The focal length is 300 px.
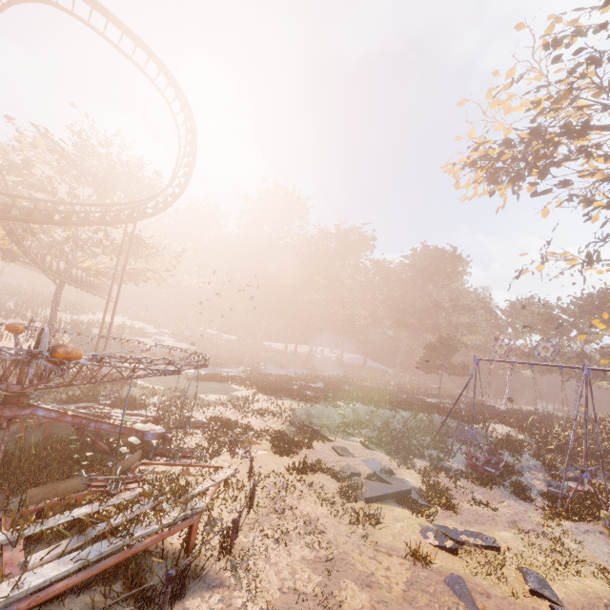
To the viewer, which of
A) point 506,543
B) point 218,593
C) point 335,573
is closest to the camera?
point 218,593

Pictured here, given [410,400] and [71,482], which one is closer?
[71,482]

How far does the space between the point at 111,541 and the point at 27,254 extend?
27262mm

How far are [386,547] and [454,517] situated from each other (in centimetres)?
395

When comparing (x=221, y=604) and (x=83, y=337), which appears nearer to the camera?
(x=221, y=604)

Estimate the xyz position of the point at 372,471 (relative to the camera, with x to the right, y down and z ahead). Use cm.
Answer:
(311, 771, 1413)

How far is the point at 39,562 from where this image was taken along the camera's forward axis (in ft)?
16.3

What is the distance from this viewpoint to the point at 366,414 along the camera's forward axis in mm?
25656

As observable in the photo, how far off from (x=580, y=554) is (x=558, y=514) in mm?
3443

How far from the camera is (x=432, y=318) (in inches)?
2223

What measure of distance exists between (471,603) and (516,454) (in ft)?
56.3

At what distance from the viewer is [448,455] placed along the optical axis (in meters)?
18.7

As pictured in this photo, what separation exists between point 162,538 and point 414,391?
1723 inches

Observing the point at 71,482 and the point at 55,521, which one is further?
the point at 71,482

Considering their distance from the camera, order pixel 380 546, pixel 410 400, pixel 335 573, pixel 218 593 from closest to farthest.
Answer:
1. pixel 218 593
2. pixel 335 573
3. pixel 380 546
4. pixel 410 400

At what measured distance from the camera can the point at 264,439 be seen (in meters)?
15.4

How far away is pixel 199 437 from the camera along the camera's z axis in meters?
14.1

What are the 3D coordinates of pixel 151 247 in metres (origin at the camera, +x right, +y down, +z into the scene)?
(-14.20, -5.32, 28.14)

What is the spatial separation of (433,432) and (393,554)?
18.1m

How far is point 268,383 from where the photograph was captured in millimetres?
30953

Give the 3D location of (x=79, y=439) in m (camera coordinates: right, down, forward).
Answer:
(-8.43, 5.04, 11.41)

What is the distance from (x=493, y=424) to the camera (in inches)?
1057

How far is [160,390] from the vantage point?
20.9 m
